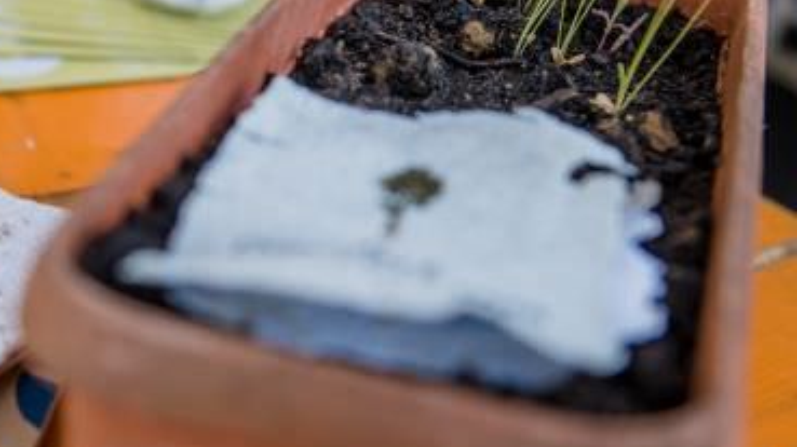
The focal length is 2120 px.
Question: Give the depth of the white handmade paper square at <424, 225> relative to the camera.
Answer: around 571 mm

